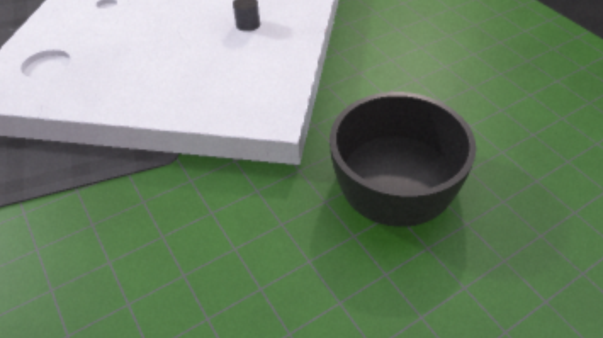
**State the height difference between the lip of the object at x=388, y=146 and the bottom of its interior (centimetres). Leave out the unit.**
3

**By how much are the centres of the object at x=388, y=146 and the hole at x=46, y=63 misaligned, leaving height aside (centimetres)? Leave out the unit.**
22

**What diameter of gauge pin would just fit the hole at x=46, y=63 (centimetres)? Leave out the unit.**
3

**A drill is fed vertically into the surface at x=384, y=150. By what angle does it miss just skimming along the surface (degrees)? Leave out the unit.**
90

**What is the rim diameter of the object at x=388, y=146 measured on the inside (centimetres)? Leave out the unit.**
7

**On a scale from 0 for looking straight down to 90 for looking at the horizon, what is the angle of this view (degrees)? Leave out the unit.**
42

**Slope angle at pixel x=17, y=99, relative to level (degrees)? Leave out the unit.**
0

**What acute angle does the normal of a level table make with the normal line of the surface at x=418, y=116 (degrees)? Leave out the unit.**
82

